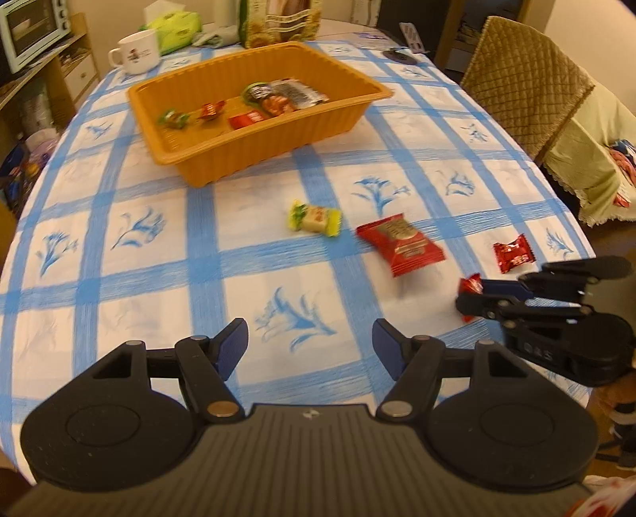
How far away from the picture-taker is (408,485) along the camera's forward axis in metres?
0.04

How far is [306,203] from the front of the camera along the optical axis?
0.28 metres

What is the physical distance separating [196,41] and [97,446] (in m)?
0.75

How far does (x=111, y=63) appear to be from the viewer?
0.41m

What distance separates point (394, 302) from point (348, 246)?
63mm

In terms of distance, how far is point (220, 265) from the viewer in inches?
9.38

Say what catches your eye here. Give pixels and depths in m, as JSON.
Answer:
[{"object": "orange tray", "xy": [270, 153], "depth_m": 0.304}, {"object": "white mug", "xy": [134, 54], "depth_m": 0.409}, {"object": "yellow candy", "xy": [313, 218], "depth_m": 0.258}, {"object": "red candy", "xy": [512, 253], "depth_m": 0.256}, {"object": "large red packet", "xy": [402, 243], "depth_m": 0.220}]

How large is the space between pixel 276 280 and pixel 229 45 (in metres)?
0.59

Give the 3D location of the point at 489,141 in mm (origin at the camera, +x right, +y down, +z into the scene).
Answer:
(293, -181, 397)

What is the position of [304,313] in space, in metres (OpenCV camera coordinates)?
(-0.004, 0.046, 0.222)

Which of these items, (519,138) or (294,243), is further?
(519,138)

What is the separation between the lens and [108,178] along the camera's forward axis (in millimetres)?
287

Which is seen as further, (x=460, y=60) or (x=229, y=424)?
(x=460, y=60)

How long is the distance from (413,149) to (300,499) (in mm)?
383

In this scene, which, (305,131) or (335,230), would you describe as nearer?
(335,230)

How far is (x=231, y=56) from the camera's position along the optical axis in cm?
34.5

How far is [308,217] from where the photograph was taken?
25.9 centimetres

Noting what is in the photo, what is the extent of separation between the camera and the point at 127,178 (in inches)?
11.31
